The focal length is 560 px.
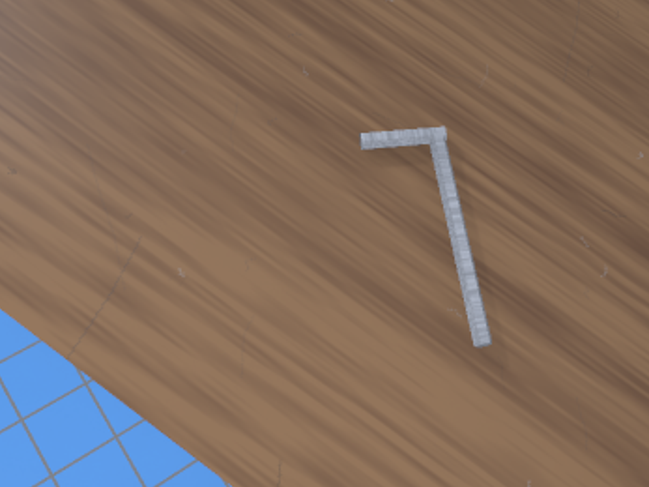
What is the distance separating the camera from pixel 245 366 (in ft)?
0.467

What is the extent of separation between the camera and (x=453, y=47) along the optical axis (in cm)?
18.0

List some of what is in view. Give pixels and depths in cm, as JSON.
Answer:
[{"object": "hex key", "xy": [451, 216], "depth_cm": 15.3}]

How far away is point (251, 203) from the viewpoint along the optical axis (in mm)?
160

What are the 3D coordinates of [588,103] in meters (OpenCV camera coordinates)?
(0.084, -0.045, 0.172)

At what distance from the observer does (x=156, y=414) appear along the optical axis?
138 mm

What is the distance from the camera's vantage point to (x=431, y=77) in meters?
0.176

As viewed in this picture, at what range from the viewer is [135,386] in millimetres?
141

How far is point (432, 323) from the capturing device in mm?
145

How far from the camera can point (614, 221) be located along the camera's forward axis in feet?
0.513
